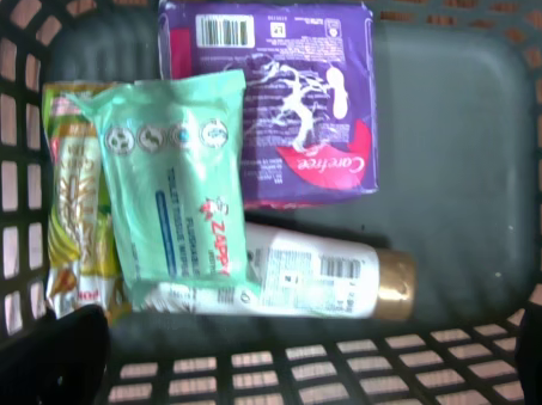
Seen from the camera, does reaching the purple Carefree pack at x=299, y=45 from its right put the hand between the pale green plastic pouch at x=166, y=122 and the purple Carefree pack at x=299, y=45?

No.

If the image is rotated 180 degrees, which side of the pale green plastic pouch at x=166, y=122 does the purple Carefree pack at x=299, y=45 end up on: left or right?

Left.

